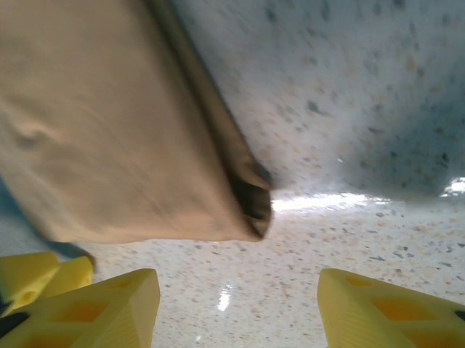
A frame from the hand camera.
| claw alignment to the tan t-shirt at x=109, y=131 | left: 5.8 centimeters, then up: 3.4 centimeters |
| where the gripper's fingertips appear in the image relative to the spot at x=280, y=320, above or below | above |
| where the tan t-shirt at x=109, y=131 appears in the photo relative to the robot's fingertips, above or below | above |
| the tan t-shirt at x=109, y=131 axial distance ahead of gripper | 5.5 centimeters |
